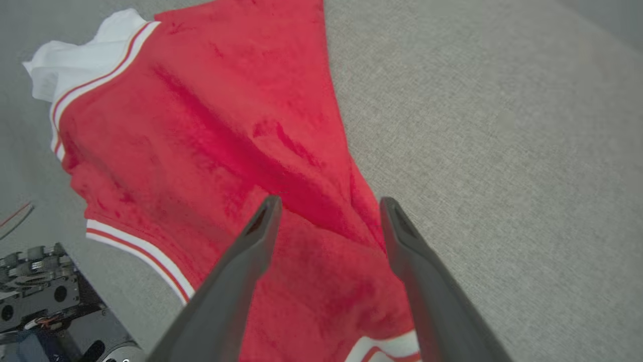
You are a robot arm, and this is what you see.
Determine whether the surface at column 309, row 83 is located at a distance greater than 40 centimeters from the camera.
Nope

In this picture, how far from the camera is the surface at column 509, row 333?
About 15.1 centimeters

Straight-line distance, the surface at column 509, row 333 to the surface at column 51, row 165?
About 38.7 centimeters

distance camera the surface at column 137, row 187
About 17.3 centimeters

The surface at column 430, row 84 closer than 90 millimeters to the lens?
Nope

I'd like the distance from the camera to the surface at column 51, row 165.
About 21.3 centimeters

